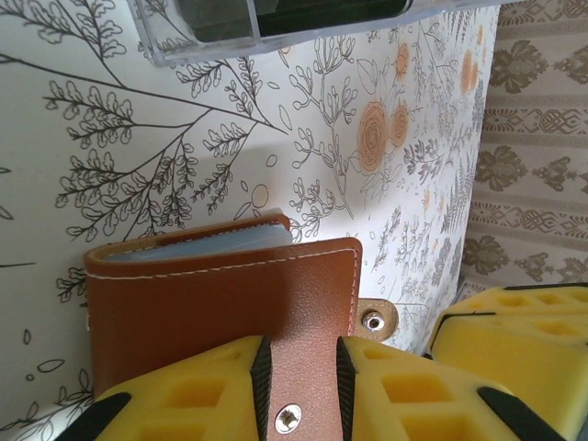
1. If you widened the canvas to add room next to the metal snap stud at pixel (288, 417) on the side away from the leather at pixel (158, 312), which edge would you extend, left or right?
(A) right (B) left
A
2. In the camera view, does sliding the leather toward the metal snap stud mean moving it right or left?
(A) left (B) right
B
